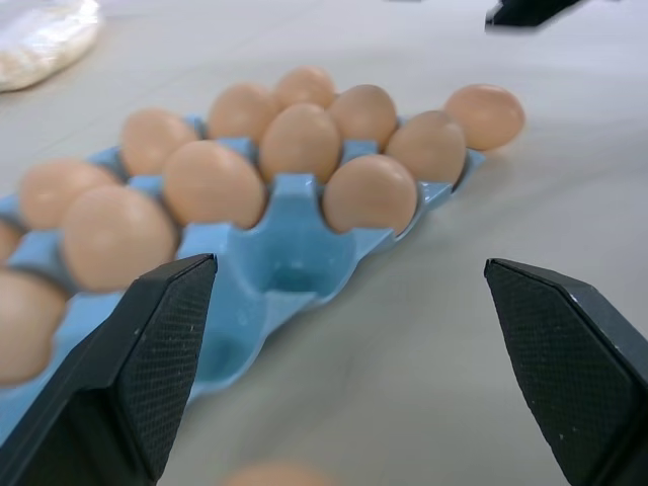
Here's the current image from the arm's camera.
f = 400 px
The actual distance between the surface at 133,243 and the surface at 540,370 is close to 132mm.
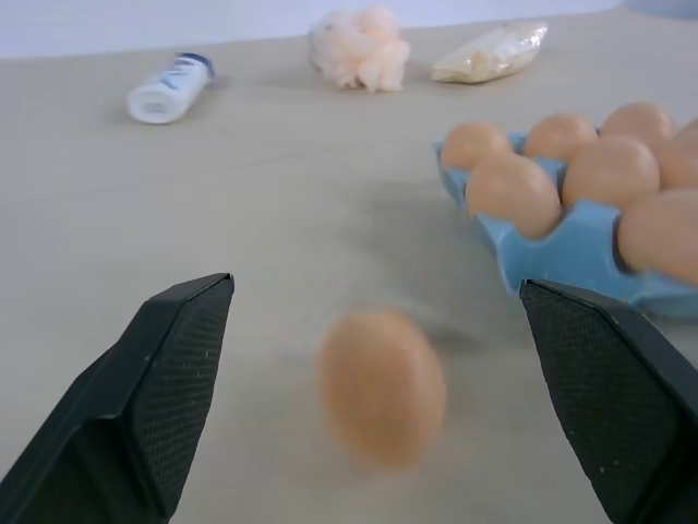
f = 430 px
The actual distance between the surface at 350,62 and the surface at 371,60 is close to 21mm.
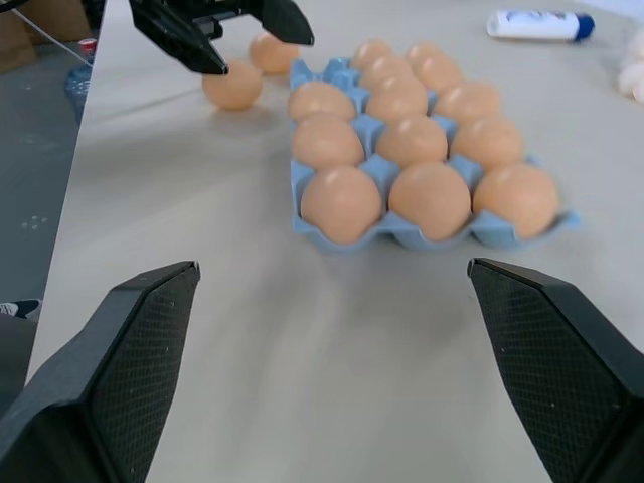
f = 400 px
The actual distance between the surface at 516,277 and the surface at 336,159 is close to 158mm.
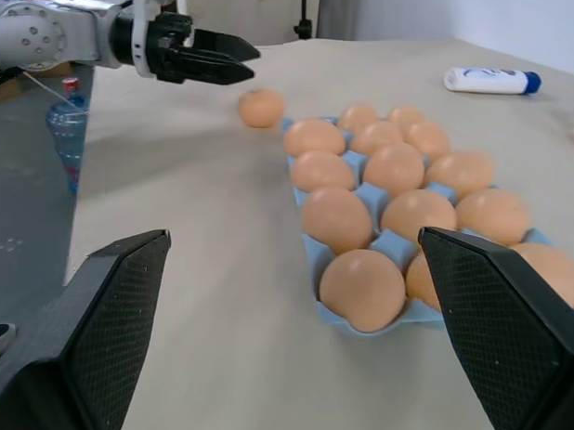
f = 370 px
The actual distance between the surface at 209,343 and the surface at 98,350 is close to 135mm.
